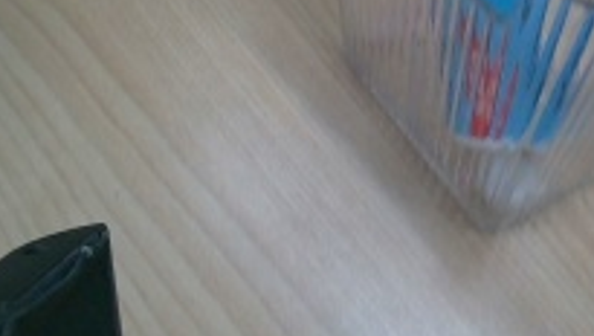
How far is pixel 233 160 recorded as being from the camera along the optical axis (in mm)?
230

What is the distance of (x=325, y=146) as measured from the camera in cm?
23.1

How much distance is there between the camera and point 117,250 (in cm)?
21.4

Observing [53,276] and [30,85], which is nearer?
[53,276]

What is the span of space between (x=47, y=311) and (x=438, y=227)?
0.156 metres

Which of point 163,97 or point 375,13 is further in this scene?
point 163,97

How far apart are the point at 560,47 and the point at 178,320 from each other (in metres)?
0.136

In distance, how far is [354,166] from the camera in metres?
0.225

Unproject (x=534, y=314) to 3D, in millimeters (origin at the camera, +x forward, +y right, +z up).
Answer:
(189, 75, -46)

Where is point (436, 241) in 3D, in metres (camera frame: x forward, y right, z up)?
(0.206, 0.047, -0.025)

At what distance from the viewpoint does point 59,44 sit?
26.8cm

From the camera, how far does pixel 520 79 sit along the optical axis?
0.511ft

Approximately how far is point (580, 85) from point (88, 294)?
0.121 meters

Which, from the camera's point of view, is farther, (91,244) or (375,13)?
(375,13)

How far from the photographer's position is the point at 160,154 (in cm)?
23.4

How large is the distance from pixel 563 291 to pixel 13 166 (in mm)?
195

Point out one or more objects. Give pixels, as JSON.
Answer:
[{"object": "clear holder", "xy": [566, 47]}]

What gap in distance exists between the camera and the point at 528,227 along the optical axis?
0.677 ft
